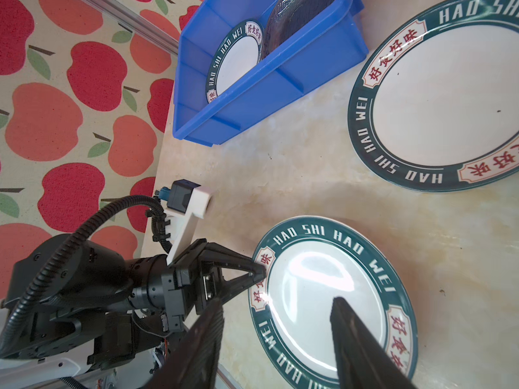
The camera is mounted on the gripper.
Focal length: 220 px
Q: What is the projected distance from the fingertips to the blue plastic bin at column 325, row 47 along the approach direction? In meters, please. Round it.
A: Roughly 0.24m.
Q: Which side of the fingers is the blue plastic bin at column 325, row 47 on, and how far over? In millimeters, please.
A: Maybe 61mm right.
